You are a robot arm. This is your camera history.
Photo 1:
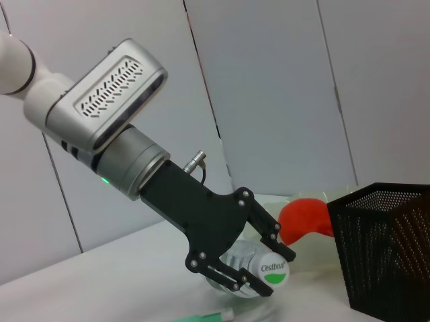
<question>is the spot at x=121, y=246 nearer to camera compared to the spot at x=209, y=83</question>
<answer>yes</answer>
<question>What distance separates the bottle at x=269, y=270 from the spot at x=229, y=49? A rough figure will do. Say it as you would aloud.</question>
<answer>sixty-three centimetres</answer>
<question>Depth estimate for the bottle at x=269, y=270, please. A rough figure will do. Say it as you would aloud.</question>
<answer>forty centimetres</answer>
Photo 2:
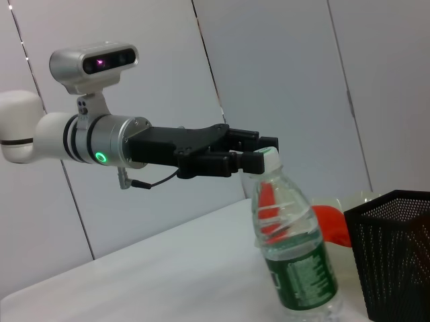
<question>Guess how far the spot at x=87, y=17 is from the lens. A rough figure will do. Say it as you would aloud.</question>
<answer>eighty-nine centimetres</answer>
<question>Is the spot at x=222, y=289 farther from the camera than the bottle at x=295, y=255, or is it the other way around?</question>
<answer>the spot at x=222, y=289</answer>
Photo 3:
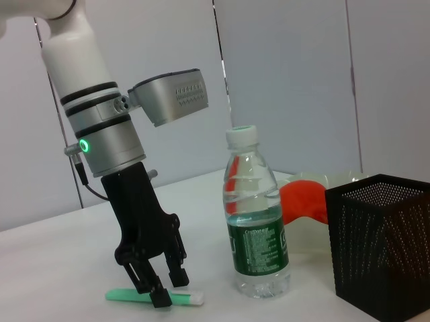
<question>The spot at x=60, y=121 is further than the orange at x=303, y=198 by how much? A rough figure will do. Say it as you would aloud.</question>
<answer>thirty-two centimetres</answer>
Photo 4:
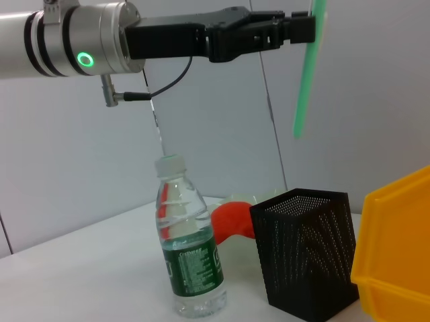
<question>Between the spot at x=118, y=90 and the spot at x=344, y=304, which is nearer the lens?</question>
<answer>the spot at x=344, y=304</answer>
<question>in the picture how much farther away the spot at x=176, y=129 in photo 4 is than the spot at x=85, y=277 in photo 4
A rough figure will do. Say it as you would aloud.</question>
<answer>thirty-six centimetres</answer>
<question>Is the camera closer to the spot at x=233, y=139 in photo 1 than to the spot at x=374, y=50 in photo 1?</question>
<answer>no</answer>
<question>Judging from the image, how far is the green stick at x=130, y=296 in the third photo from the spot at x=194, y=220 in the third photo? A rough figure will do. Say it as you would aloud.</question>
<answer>twenty-five centimetres</answer>
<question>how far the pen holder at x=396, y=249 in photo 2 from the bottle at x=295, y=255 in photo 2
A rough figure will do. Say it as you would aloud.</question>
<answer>eight centimetres</answer>
